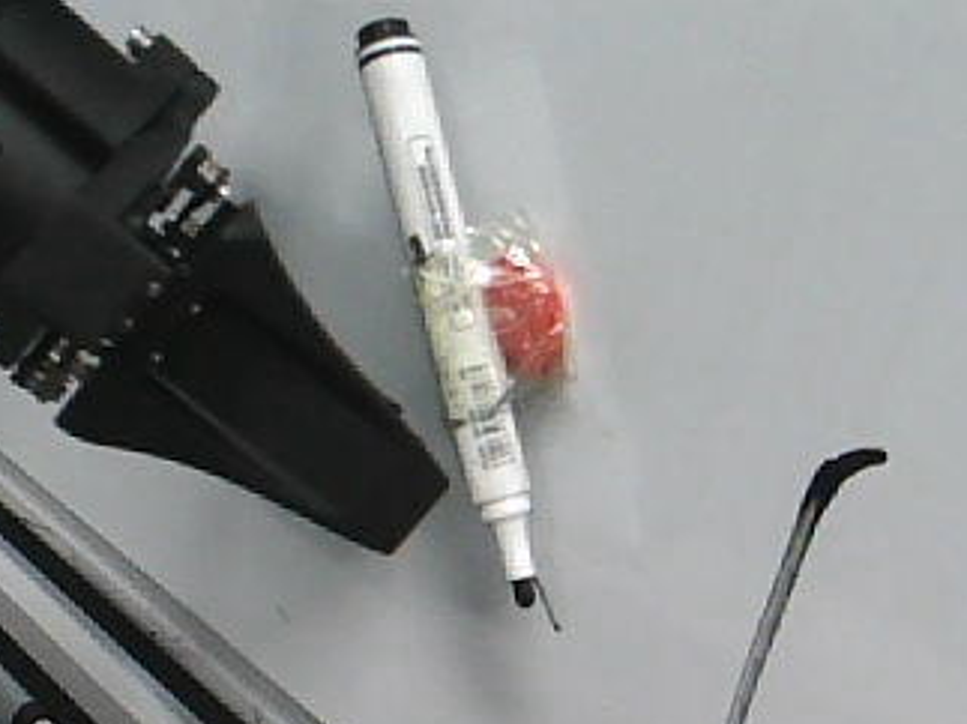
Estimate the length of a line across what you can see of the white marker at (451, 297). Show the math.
Real size ≈ 13.5 cm
Opposite edges: (382, 23), (530, 606)
Size in the image = √((530 − 382)² + (606 − 23)²) = 601 px
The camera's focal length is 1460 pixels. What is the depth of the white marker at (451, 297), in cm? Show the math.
Depth = focal length × real size / size in the image = 1460 × 13.5 / 601 = 32.8 cm
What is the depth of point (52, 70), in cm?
27.9
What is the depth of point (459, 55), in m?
0.341
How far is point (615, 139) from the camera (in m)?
0.311
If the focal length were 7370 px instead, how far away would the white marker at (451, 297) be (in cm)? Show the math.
Depth = focal length × real size / size in the image = 7370 × 13.5 / 601 = 165.5 cm
